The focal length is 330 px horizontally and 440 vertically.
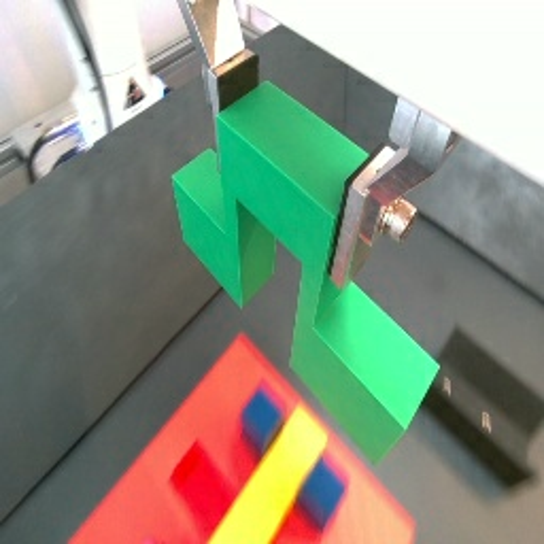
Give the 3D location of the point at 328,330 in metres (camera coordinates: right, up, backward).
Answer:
(0.031, -0.021, -0.167)

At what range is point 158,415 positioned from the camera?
0.406m

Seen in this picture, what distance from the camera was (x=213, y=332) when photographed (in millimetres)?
461

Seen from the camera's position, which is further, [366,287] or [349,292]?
[366,287]

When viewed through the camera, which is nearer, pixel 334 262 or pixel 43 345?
pixel 334 262

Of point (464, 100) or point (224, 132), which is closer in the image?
point (464, 100)

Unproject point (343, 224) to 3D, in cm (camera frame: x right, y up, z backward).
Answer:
(2.8, 1.4, -11.9)

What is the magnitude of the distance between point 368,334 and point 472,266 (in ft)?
1.465

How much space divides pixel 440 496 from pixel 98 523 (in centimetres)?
35.5

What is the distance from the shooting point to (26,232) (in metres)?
0.354

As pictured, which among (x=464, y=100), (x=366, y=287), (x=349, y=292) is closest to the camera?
(x=464, y=100)

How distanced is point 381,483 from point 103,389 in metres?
0.336

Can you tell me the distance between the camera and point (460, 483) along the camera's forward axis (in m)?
0.373

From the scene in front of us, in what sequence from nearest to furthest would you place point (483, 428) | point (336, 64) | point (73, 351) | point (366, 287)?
point (483, 428) < point (73, 351) < point (366, 287) < point (336, 64)

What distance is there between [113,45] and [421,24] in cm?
52.3

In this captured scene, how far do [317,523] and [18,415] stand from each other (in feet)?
1.055

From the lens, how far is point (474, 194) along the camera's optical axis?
1.707 ft

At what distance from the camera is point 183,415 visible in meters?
0.351

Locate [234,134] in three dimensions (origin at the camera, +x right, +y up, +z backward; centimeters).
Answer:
(-1.3, 4.5, -14.3)

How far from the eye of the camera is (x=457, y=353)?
1.398 ft

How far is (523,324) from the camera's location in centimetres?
47.1

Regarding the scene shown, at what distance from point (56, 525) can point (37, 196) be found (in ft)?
0.872

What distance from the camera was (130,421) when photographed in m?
0.402
